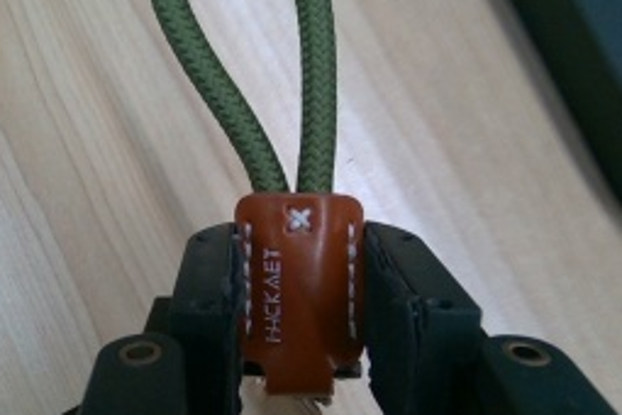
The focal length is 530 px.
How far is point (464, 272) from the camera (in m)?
0.189
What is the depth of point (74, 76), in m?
0.198
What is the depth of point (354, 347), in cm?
9.6
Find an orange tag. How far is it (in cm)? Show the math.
Location: (301, 230)
Opposite edges: (298, 194), (298, 394)
Apparent span = 394 − 194 = 200 px
Actual span ≈ 3.6 cm
Depth = focal length × actual span / apparent span = 530 × 3.6 / 200 = 9.5 cm
